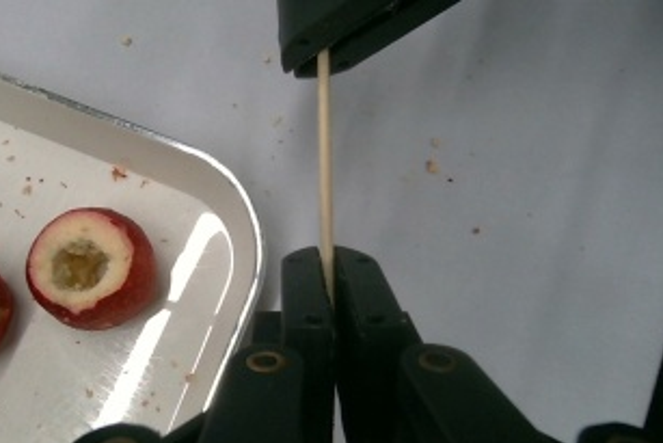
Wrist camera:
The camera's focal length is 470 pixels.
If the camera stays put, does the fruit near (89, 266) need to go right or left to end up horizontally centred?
right
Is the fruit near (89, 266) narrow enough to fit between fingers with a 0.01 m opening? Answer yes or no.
no
